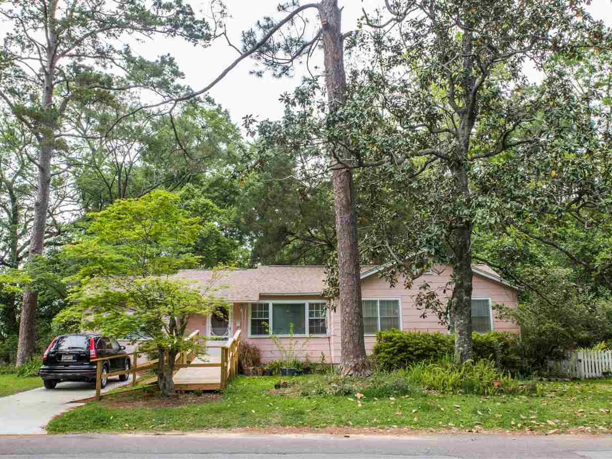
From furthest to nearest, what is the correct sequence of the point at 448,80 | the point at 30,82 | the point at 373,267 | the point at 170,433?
the point at 30,82 > the point at 373,267 > the point at 448,80 > the point at 170,433

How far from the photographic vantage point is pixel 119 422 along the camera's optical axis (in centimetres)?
806

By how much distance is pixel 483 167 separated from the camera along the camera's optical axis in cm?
1106

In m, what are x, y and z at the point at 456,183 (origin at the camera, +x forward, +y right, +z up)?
(12.10, 3.87, 1.19)

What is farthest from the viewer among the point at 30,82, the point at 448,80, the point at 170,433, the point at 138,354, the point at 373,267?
the point at 30,82

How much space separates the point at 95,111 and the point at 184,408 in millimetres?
18954

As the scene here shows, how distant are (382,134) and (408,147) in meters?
0.69

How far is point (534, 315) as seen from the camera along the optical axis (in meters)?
14.6

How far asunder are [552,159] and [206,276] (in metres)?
13.7

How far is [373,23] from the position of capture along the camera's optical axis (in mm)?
14198

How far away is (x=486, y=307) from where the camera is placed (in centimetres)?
1684

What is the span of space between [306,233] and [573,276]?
470 inches

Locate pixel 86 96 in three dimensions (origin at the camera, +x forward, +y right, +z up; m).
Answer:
(18.83, -9.02, 5.48)

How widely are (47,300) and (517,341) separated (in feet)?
72.6

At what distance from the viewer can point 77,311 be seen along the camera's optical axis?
9555mm

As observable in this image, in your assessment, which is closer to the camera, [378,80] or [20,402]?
[20,402]

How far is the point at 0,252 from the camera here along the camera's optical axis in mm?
26153

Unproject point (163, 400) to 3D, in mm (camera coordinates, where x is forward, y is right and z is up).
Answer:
(9876, -3056, -3665)

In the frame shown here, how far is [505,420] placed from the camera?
816 centimetres

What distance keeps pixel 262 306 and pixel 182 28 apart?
990 centimetres

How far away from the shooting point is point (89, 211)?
27888mm

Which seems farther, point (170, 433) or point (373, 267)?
point (373, 267)

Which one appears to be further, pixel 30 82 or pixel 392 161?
pixel 30 82
